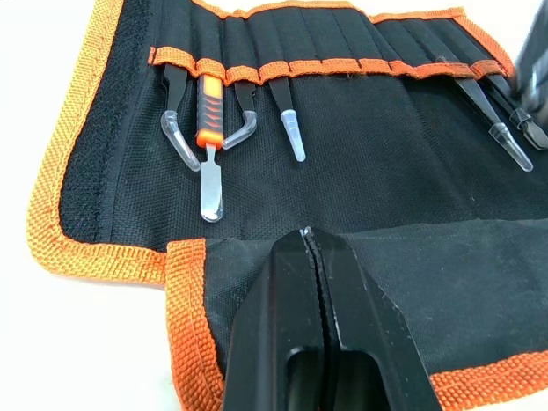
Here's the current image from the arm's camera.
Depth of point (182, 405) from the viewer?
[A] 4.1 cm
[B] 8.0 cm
B

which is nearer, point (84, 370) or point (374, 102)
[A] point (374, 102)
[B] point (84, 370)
B

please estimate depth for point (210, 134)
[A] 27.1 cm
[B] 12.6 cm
B

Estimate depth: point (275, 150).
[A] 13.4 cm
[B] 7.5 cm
A

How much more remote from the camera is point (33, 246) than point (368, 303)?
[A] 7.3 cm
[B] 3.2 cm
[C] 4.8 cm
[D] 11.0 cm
B

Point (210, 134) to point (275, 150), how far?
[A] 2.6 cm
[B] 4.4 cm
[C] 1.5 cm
A

